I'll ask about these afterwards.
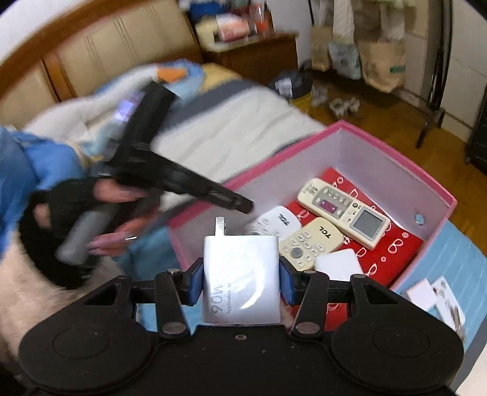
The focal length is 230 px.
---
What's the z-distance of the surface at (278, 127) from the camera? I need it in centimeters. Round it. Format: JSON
{"value_cm": 49}
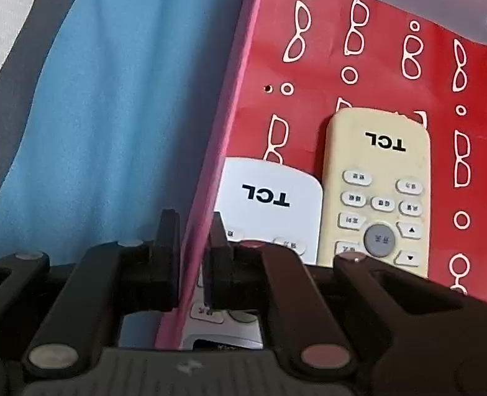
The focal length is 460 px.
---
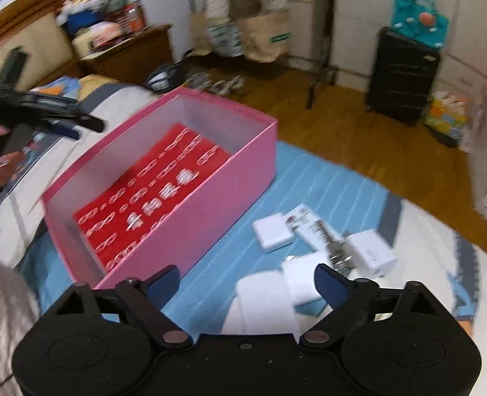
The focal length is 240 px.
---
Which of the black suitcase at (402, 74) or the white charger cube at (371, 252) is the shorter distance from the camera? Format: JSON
{"value": "white charger cube"}
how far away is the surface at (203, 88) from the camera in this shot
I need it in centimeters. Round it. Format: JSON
{"value_cm": 137}
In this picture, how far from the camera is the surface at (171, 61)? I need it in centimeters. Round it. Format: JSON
{"value_cm": 108}
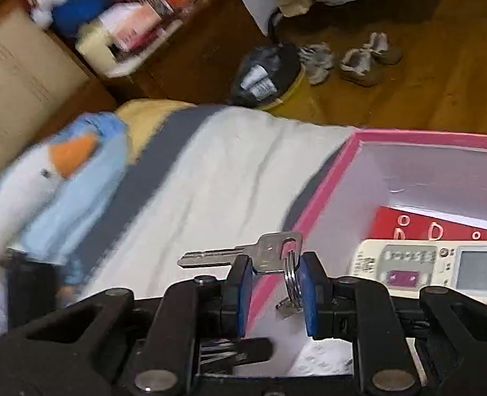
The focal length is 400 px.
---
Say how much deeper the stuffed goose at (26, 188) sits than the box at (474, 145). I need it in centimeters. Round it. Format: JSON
{"value_cm": 49}
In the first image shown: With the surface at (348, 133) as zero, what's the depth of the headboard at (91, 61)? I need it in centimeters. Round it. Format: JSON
{"value_cm": 40}
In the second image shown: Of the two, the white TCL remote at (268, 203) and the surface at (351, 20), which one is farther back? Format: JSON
{"value": "surface at (351, 20)"}
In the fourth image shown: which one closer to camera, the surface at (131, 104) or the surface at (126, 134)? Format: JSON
{"value": "surface at (126, 134)"}
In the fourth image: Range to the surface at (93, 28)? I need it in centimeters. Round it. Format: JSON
{"value_cm": 99}
